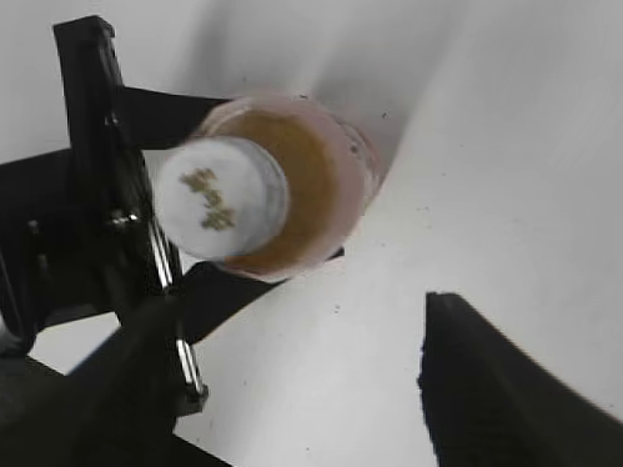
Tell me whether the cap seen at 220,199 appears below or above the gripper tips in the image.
Above.
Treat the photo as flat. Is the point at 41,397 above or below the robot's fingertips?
Below.
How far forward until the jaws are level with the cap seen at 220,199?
24 millimeters.
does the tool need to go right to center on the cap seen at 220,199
No.
